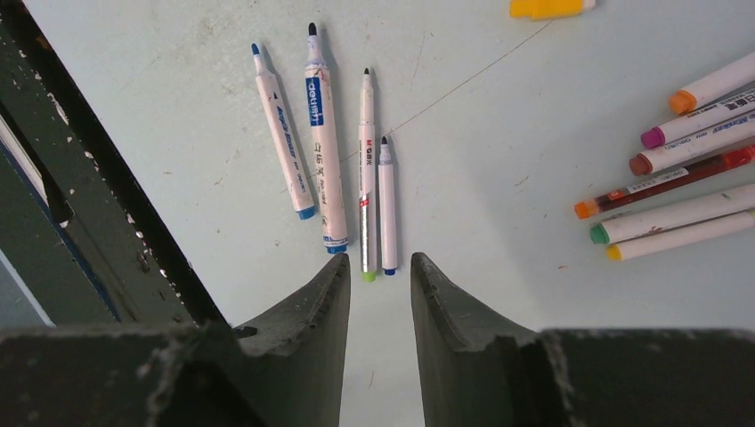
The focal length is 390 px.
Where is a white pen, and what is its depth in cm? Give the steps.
Location: (268, 88)
Edges: (255, 44), (307, 218)
Size in pixels = √((307 − 255)² + (218 − 44)²) = 182 px
True size ≈ 11.1 cm
Distance = focal length × true size / size in pixels = 390 × 11.1 / 182 = 23.8 cm
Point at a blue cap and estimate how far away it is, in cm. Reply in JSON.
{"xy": [307, 213], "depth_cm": 24.8}
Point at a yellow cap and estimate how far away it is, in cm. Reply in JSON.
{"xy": [612, 251], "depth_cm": 22.1}
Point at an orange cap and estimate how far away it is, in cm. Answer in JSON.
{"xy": [683, 101], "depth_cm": 19.7}
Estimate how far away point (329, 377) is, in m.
0.092
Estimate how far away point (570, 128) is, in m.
0.217
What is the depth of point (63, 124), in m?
0.272
